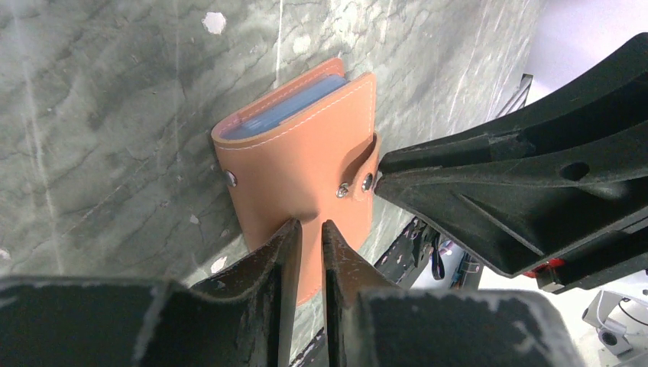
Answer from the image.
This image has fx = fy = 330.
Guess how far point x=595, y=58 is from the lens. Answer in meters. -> Approx. 0.467 m.
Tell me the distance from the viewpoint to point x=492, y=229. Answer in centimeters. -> Approx. 16.4 cm.
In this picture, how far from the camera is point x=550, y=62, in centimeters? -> Approx. 49.8 cm.
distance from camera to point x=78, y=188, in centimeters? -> Approx. 9.0 cm.
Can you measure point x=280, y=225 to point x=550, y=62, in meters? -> Approx. 0.550 m.
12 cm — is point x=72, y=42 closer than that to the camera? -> Yes.
